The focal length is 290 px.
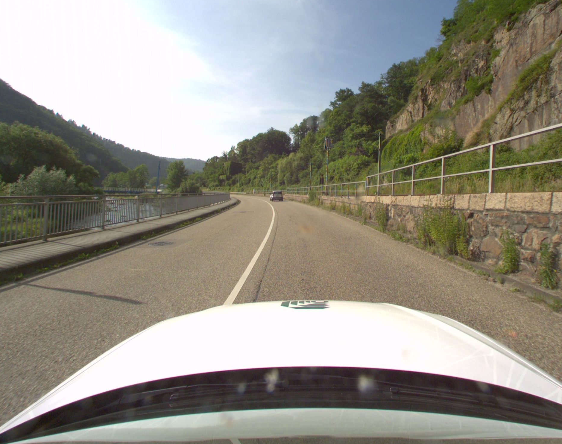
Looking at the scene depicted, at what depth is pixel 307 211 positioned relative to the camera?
73.3 feet

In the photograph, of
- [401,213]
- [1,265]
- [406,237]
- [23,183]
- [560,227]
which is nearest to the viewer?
[560,227]

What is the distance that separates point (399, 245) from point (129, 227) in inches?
389

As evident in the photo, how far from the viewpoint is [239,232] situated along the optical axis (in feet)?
37.6

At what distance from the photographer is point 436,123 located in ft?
111

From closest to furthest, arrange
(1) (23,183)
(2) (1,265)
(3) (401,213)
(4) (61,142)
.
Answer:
(2) (1,265) → (3) (401,213) → (1) (23,183) → (4) (61,142)

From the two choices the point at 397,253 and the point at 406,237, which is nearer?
the point at 397,253

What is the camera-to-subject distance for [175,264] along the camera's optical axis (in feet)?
22.0

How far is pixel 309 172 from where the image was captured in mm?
78453

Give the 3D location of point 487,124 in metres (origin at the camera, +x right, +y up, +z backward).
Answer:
(15.91, 7.36, -20.54)

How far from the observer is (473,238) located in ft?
19.5

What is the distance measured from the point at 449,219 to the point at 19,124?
255ft

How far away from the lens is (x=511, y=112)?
1762 centimetres

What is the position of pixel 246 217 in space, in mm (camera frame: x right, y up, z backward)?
(-2025, 303, -17822)

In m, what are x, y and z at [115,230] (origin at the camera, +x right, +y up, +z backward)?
(-5.84, -0.24, -10.89)

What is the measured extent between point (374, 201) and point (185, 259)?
9420mm

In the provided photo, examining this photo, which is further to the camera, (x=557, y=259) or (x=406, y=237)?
(x=406, y=237)

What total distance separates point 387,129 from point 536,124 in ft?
152

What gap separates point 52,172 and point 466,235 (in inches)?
2361

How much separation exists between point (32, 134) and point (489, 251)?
7610cm

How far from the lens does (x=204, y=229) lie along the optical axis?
12.7 metres

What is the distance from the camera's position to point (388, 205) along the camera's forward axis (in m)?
11.5

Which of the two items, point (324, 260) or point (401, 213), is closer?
point (324, 260)
